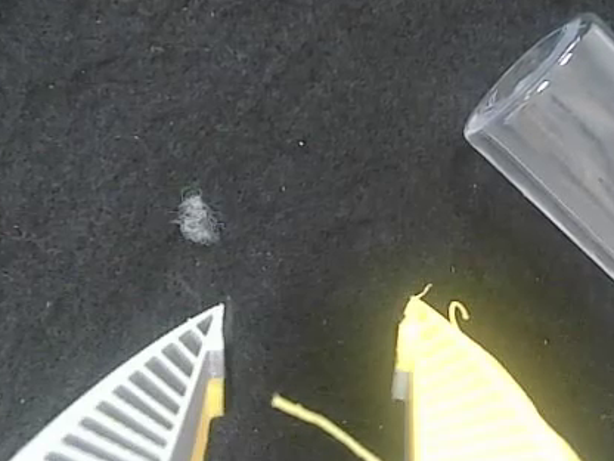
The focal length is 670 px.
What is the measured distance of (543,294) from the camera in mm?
188

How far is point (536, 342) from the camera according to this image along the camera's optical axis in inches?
7.36

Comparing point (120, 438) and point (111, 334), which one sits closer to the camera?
point (120, 438)

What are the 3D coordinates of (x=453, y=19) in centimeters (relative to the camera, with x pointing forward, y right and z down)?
(18.6, 4.1, -5.8)

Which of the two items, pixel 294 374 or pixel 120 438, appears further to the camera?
pixel 294 374

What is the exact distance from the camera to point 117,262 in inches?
6.43

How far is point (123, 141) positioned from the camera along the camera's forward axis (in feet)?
0.54

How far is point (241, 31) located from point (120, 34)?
3.0 centimetres

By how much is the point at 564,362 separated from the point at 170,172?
12.0 centimetres

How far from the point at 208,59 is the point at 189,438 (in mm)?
103

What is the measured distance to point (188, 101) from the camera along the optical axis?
0.554ft

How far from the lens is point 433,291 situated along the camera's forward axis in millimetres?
181

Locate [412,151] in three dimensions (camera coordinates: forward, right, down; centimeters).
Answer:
(18.2, 2.9, -2.1)

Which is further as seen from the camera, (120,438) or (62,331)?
(62,331)

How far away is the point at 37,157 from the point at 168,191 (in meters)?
0.03

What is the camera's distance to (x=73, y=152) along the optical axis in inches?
6.41

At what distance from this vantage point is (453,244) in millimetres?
183
